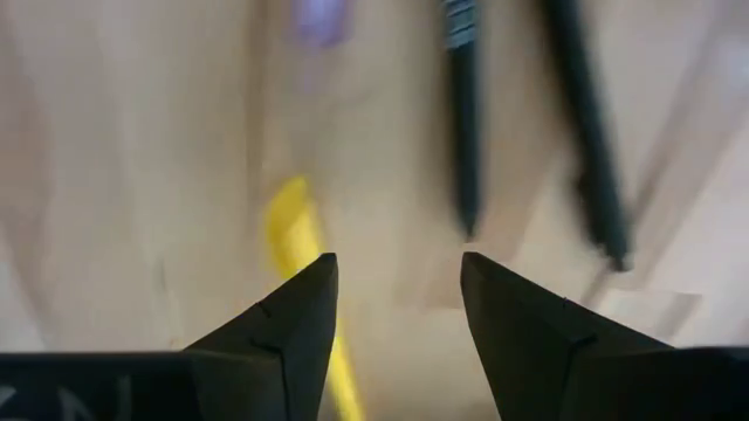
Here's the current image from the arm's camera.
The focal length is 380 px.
Teleop check — nudging the hand 30 mm forward, would it still be short of the yellow marker? (yes/no)
no

What side-to-side motion aligns the claw with the yellow marker? Reply in plain English.
37 mm to the left or so.

how far in front of the tool tip is the black pen near (464, 104), along the approach
Reply in plain English.
Roughly 16 mm ahead of the tips.

To center the gripper on the black pen near (464, 104), go left or right? Reply in plain English.
The black pen near (464, 104)? right.

How far up or down in the gripper frame must the TCP shift to be aligned with the black pen near (464, 104)? Reply in plain English.
Moving 46 mm up aligns it.

